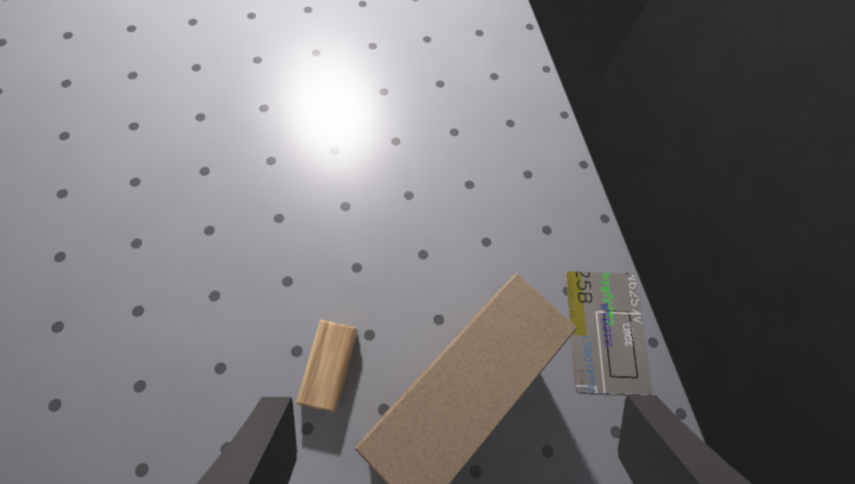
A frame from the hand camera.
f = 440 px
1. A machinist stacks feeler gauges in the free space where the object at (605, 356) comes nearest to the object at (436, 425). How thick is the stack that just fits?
1.3 inches.
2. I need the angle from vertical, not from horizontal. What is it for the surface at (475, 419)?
90 degrees.
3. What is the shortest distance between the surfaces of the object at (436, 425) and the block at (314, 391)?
0.9 inches.
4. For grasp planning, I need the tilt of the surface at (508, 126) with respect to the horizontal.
0 degrees.
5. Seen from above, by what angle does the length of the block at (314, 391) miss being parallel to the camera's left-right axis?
78 degrees.
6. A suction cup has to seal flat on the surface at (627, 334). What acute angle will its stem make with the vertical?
0 degrees.
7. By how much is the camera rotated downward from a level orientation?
70 degrees.
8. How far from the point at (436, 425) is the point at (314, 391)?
3.9 inches.
